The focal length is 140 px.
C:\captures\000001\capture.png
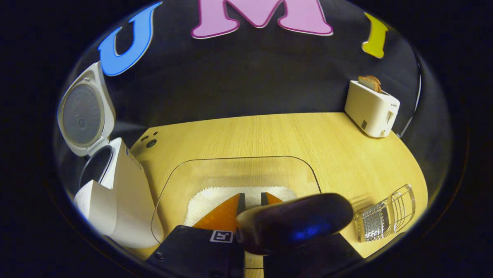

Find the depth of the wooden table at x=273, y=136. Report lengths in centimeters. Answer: Close to 39.3 cm.
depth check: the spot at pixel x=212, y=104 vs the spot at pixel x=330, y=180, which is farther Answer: The spot at pixel x=212, y=104 sits farther back.
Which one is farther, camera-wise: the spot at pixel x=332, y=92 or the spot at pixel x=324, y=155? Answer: The farther one is the spot at pixel x=332, y=92.
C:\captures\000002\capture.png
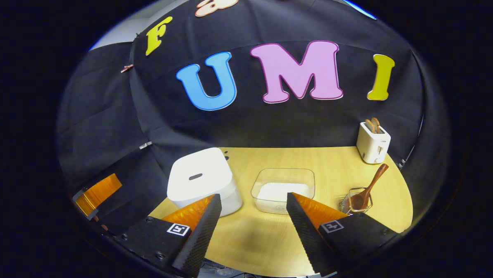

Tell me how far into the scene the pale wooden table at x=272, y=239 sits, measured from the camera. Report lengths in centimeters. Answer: The camera is 29.4 cm from the pale wooden table at x=272, y=239.
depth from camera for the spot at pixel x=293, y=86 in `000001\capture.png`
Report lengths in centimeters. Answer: 38.0 cm, roughly.
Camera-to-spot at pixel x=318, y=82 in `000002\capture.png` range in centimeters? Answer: 44.9 cm.
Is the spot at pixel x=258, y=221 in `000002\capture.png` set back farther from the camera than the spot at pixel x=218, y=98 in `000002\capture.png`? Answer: no
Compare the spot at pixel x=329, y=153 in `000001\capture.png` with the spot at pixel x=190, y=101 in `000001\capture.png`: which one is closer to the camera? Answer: The spot at pixel x=329, y=153 in `000001\capture.png` is closer.
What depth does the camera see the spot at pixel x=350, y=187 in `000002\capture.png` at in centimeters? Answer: Roughly 38.3 cm from the viewpoint.
